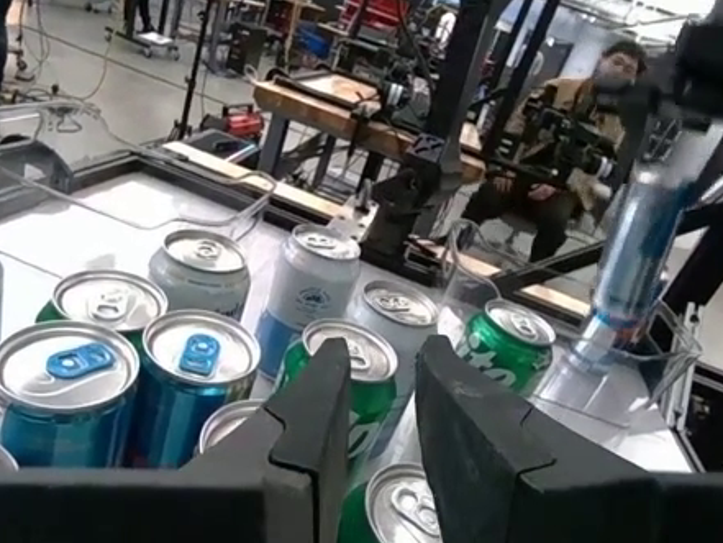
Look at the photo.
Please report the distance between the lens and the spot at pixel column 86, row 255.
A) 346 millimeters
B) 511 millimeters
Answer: B
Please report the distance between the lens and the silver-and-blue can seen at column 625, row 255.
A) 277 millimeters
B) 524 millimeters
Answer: B
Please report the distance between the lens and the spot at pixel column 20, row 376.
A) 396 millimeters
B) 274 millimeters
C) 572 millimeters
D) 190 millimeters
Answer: D
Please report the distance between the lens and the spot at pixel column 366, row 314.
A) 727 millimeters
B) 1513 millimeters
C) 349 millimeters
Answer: C
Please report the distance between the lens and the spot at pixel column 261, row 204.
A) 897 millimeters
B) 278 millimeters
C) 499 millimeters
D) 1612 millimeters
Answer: C
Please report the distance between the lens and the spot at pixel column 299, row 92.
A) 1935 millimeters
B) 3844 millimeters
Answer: A
